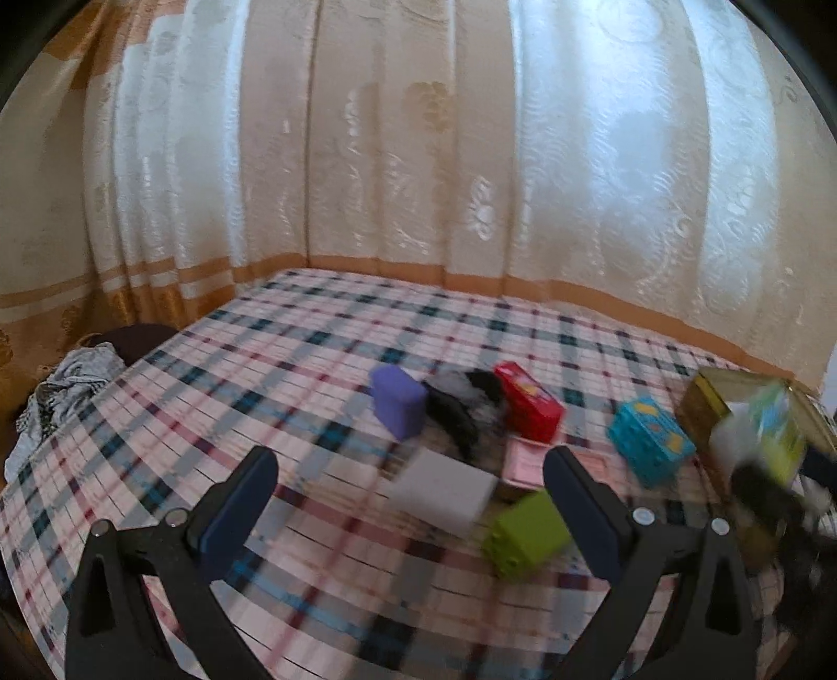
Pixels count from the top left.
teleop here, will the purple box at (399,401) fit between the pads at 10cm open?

Yes.

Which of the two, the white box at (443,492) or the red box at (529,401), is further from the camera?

The red box is the farther one.

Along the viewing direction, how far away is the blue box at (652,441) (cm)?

Estimated at 16.7cm.

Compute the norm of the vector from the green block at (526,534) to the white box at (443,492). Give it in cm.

~4.9cm

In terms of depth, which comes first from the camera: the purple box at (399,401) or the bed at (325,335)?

The closer one is the purple box.

